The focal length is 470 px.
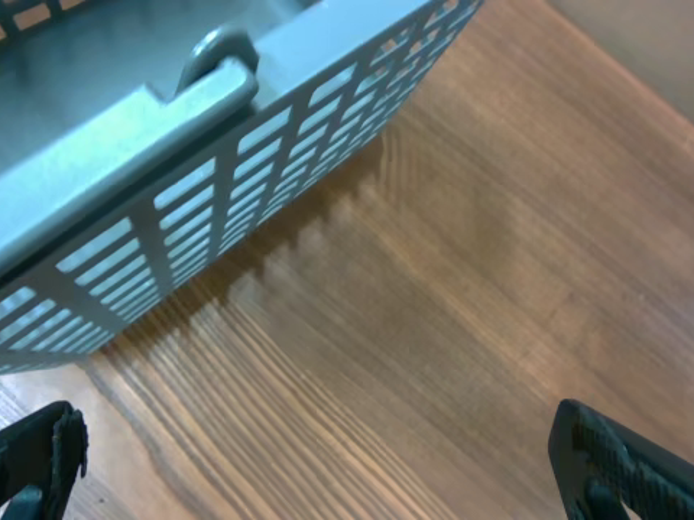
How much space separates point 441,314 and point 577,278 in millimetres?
146

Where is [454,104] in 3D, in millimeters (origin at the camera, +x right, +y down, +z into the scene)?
(108, -157, 481)

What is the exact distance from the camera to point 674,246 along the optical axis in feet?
1.618

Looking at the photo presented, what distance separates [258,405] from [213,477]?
5.7 centimetres

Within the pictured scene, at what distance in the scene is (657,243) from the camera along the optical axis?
0.488 metres

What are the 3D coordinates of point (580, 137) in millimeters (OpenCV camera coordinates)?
(246, -129, 508)

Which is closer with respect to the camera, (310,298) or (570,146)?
(310,298)

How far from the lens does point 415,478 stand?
1.169 feet

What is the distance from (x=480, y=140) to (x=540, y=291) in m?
0.157

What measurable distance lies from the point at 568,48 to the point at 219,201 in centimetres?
51.0

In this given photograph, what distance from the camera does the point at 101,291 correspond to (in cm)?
18.9

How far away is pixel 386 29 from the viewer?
0.404 ft

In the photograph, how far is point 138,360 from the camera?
331mm

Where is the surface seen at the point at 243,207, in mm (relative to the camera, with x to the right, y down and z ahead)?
(-55, -28, 244)

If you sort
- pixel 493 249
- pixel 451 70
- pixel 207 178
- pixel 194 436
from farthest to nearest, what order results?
pixel 451 70 → pixel 493 249 → pixel 194 436 → pixel 207 178

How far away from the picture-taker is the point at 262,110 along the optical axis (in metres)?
0.106

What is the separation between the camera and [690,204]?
0.517m

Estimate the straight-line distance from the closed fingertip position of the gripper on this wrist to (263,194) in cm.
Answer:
17.7

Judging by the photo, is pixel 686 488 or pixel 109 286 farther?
pixel 109 286

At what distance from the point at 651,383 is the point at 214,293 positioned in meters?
0.393

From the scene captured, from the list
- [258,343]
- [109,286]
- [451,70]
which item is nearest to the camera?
[109,286]

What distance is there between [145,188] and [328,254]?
30.3 centimetres

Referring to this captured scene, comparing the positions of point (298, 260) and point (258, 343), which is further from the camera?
point (298, 260)

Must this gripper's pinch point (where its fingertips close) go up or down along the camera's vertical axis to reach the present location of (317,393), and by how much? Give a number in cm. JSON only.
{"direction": "down", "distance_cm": 6.8}

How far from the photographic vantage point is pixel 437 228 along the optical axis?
42.9 cm

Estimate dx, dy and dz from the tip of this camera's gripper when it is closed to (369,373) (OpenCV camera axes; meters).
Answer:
(0.024, 0.056, 0.277)

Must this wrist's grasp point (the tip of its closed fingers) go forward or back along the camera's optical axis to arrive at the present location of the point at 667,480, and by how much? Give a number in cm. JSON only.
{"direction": "back", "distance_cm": 2.9}
